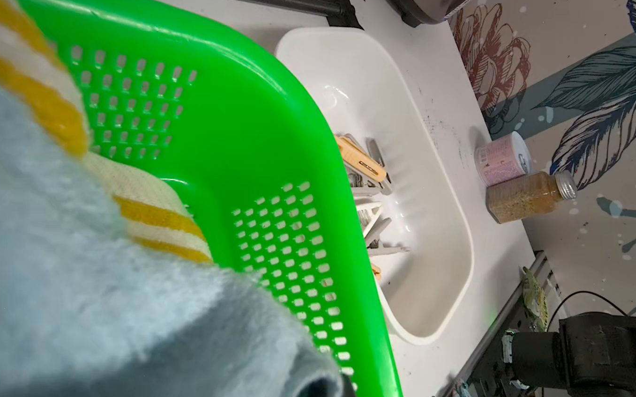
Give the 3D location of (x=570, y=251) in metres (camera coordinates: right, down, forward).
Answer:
(0.501, 0.099, 0.606)

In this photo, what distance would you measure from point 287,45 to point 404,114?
0.485 ft

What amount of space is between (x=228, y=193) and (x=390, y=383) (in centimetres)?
14.3

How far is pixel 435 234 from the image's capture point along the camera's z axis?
0.34 metres

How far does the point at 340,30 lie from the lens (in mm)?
270

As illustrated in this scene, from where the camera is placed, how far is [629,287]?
1.804 feet

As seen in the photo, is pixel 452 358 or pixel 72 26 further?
pixel 452 358

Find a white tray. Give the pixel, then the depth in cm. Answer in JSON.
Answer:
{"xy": [440, 207], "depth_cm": 32.9}

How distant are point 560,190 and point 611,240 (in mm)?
227

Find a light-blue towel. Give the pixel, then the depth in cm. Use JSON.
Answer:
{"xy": [27, 275], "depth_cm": 5.0}

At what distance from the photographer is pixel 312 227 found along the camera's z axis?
0.17m

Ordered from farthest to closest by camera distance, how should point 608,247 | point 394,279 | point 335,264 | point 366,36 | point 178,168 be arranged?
point 608,247, point 394,279, point 366,36, point 178,168, point 335,264

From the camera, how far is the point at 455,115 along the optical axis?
54.0 cm

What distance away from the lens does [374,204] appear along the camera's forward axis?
316 mm

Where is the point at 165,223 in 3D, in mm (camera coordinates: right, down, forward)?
(-78, 12, 165)

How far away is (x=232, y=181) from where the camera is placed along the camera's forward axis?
206 millimetres

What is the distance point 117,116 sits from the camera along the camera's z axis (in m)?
0.16

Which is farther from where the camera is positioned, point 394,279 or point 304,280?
point 394,279

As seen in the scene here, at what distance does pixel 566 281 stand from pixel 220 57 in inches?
30.00
